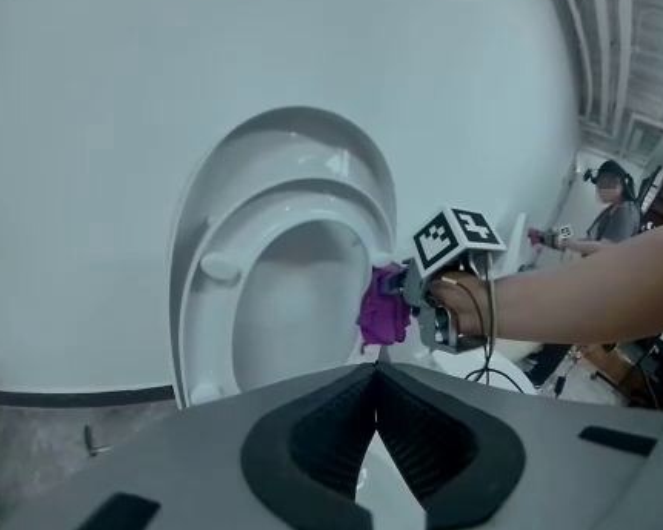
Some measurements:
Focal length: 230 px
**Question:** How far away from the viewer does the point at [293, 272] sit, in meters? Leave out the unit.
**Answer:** 0.390

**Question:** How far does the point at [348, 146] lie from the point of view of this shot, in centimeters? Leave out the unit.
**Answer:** 34.5

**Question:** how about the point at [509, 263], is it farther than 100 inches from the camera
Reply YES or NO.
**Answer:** NO.

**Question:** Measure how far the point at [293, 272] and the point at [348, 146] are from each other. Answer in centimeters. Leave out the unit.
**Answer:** 22.5

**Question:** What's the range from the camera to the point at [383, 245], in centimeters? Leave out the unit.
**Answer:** 40.0

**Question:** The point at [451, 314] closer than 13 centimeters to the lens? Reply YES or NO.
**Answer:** NO.

